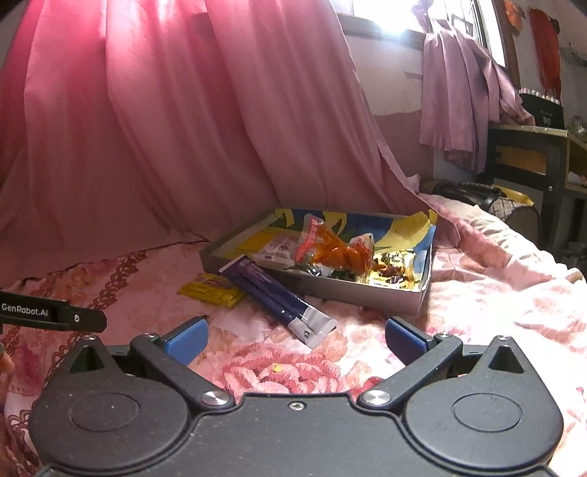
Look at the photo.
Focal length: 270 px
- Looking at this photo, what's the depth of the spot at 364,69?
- The spot at 364,69 is at a depth of 63.9 centimetres.
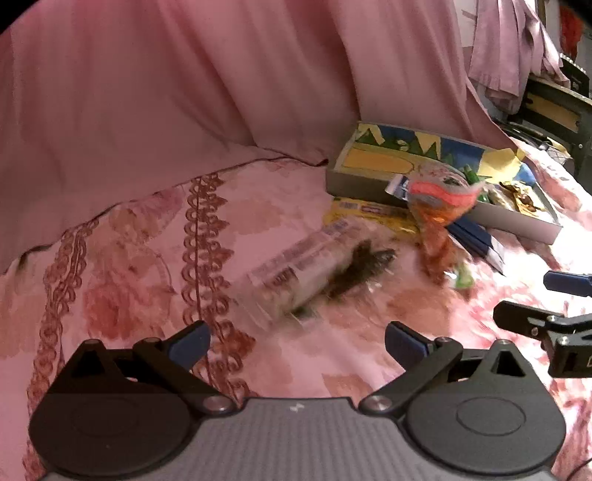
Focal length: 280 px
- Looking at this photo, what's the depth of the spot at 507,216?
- The spot at 507,216 is at a depth of 27.5 centimetres.
